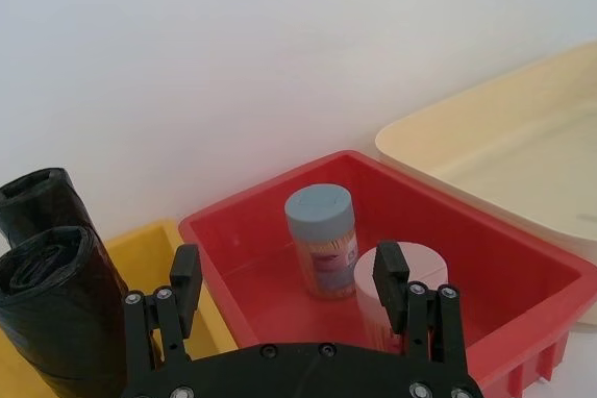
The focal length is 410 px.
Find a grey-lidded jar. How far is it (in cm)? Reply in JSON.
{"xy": [322, 242], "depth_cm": 29.6}
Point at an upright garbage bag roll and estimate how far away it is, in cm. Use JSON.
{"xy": [52, 328], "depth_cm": 15.1}
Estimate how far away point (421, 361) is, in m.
0.110
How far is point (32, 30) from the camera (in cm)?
29.8
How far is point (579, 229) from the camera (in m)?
0.334
